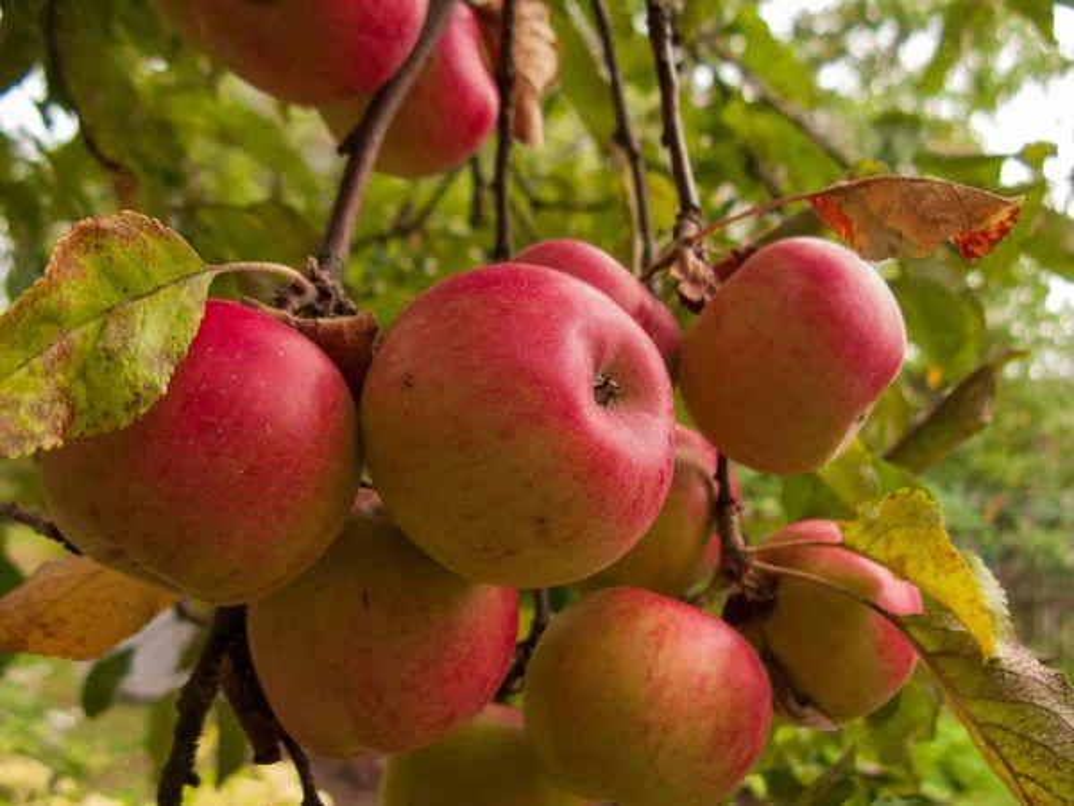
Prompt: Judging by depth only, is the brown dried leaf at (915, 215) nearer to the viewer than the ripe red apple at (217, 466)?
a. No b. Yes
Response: a.

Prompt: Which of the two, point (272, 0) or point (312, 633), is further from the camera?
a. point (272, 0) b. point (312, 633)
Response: a.

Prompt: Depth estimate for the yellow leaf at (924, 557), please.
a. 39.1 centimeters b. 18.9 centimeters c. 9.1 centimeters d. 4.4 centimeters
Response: a.

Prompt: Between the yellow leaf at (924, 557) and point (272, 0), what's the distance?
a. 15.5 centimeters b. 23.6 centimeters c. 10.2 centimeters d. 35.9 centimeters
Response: b.

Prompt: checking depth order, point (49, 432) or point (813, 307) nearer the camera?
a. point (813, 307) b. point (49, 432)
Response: b.

